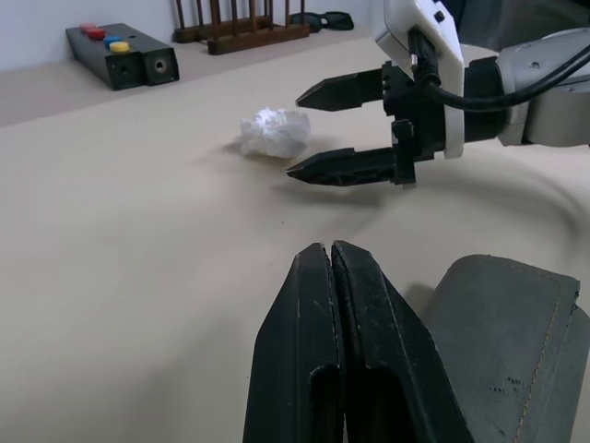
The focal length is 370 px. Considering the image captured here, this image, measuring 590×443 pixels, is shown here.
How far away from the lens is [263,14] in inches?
27.95

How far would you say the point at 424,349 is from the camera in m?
0.063

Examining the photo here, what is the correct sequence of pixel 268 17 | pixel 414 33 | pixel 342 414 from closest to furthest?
1. pixel 342 414
2. pixel 414 33
3. pixel 268 17

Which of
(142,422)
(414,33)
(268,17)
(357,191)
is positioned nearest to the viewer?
(142,422)

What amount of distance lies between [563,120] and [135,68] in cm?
43.7

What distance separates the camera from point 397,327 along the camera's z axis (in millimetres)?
65

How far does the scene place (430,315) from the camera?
15.4cm

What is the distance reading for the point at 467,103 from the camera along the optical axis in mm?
172

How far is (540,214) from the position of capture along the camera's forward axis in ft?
0.810

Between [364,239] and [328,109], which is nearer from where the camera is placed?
[364,239]

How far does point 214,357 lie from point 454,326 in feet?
0.329

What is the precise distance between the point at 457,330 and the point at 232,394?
92 millimetres

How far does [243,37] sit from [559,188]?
0.504 m

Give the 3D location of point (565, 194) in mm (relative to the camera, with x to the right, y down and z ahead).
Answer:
(200, -22, 268)

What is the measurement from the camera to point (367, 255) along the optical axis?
86 millimetres

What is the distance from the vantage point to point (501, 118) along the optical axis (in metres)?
0.229

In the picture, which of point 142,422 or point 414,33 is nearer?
point 142,422

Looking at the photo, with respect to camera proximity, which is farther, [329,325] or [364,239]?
[364,239]

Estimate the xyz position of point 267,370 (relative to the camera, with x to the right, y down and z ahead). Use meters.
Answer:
(-0.005, 0.024, 0.060)

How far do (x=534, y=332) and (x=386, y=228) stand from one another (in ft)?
0.343

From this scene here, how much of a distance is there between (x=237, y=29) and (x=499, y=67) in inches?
21.97

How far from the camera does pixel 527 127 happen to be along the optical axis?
0.230 metres

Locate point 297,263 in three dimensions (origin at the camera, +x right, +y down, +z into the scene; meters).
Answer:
(0.000, 0.009, 0.087)
